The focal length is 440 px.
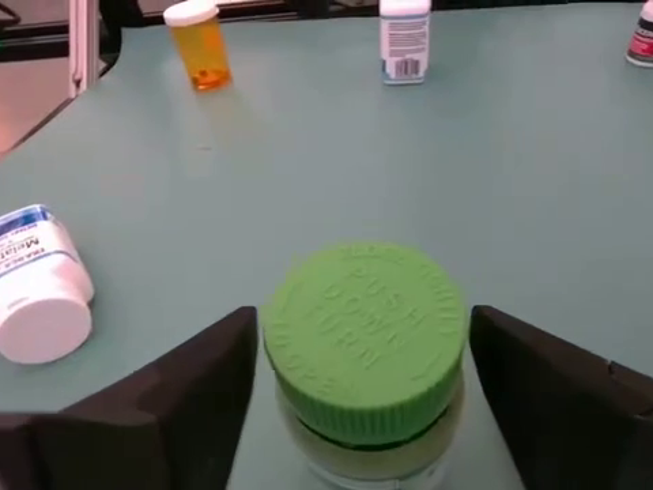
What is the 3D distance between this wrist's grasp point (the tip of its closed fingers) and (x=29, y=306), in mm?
165

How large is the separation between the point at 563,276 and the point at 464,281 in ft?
0.15

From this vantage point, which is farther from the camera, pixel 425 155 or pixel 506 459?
pixel 425 155

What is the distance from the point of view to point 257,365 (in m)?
0.20

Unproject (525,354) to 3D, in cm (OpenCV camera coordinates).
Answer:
(3.7, 2.0, 8.1)

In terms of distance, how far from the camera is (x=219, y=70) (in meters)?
0.40

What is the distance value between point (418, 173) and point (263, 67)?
0.713ft

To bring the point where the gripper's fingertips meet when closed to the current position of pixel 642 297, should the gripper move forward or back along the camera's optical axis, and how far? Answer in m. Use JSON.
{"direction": "forward", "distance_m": 0.088}

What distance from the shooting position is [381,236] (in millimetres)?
244

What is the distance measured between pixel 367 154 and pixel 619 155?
0.15 metres

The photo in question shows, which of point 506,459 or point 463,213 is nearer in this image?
point 506,459

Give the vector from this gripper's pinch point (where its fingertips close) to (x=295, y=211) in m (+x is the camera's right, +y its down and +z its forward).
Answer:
(-0.028, -0.039, 0.158)

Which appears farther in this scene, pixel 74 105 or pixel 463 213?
pixel 74 105

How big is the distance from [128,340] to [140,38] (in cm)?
42.2

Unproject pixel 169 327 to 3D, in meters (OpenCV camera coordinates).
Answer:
(-0.078, 0.041, 0.217)

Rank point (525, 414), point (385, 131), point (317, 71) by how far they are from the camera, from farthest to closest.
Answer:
point (317, 71), point (385, 131), point (525, 414)

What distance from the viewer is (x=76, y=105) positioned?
0.41 meters

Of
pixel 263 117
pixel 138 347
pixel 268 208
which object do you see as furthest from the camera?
pixel 263 117

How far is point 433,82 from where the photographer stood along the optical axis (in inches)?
13.95

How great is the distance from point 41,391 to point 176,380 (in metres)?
0.18

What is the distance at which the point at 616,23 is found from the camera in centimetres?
38.4

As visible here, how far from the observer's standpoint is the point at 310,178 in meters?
0.29

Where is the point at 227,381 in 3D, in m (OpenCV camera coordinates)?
(-0.018, 0.025, 0.081)

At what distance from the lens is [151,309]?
22.6 centimetres

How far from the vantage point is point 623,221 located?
0.23 meters

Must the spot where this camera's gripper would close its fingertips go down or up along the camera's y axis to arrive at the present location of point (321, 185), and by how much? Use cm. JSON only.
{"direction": "up", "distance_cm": 5.7}

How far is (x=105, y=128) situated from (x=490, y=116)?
1.021 ft
